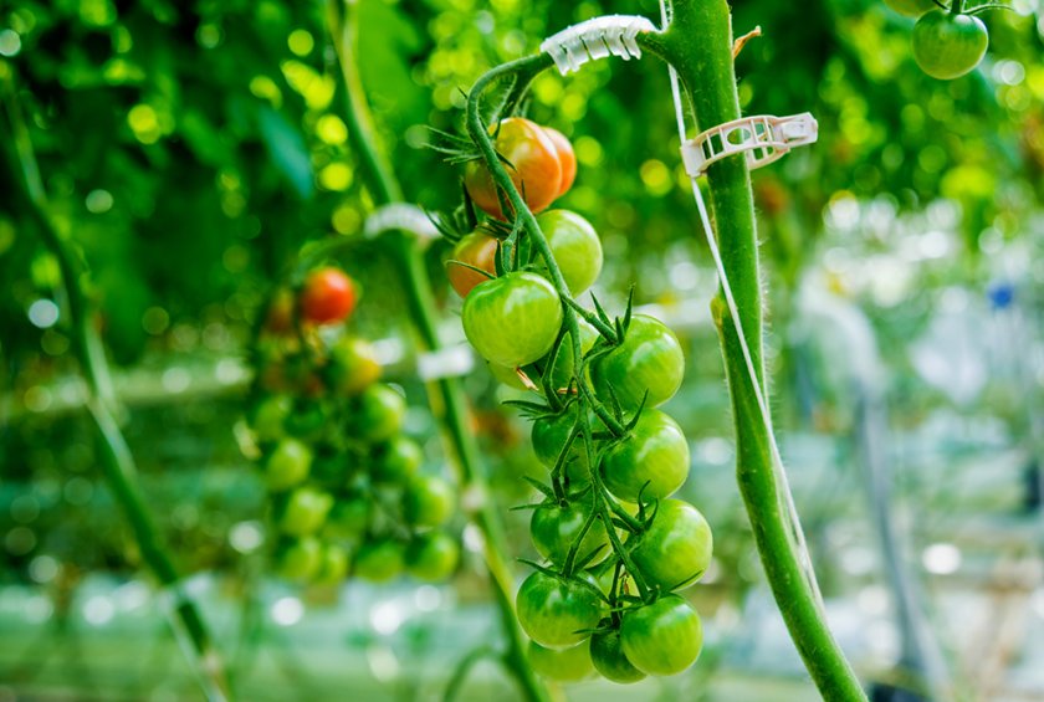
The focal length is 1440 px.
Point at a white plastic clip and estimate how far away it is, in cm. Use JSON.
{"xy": [748, 141], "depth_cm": 38.0}
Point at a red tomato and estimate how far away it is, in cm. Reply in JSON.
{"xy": [521, 168], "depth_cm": 45.1}
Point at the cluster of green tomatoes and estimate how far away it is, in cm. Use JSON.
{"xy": [587, 431], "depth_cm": 38.8}
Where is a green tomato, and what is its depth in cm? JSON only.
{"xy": [512, 318], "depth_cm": 38.8}
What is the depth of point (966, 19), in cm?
41.9
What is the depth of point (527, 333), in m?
0.390
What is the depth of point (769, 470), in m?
0.397
